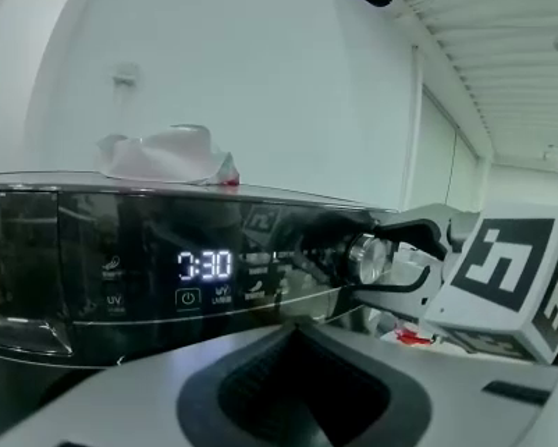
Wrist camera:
- further back: the lit display at pixel (206, 268) or the surface at (134, 73): The surface at (134, 73)
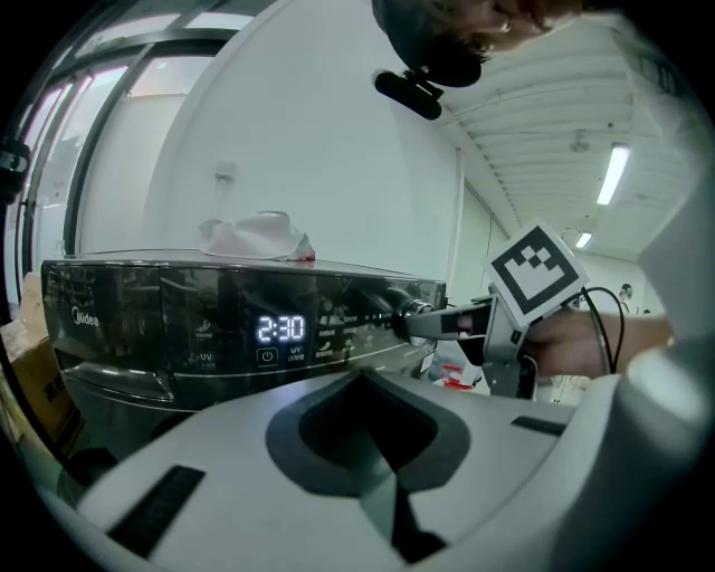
- further back: the surface at (397, 168) or the display at pixel (280, 330): The surface at (397, 168)
